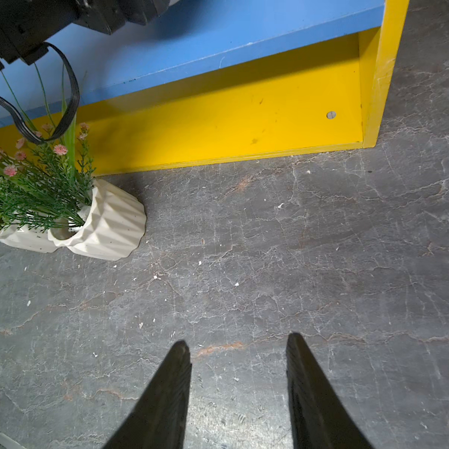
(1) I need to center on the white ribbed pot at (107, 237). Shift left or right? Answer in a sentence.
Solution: Horizontally, the white ribbed pot at (107, 237) is offset from the gripper to the left.
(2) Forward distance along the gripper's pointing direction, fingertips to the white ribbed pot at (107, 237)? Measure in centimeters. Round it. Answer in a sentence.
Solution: The approach-axis offset between the TCP and the white ribbed pot at (107, 237) is 19 centimeters.
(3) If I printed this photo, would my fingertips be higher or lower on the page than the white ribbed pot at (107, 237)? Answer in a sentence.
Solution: In the photo, the fingertips appear lower than the white ribbed pot at (107, 237).
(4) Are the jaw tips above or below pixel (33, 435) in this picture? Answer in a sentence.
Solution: In the picture, the jaw tips are above pixel (33, 435).
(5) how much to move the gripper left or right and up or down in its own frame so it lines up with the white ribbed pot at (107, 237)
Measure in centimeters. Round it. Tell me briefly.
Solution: It's 15 centimeters left and 7 centimeters down.
